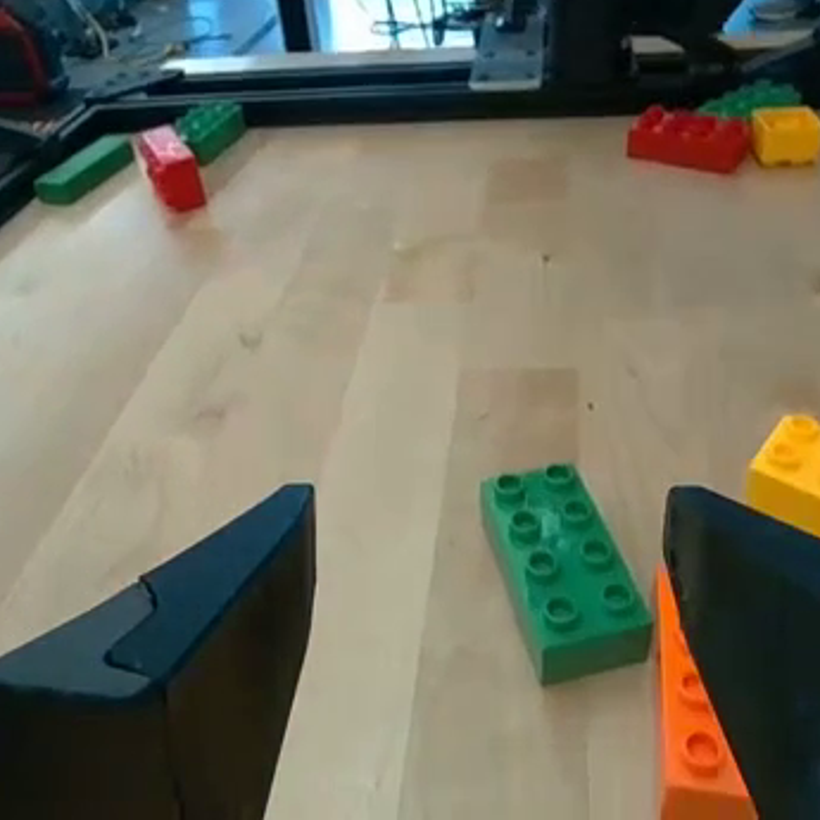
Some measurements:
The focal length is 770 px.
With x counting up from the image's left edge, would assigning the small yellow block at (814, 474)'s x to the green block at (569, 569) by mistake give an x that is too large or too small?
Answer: too large
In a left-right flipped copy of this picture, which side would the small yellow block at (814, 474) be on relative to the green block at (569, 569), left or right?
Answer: left
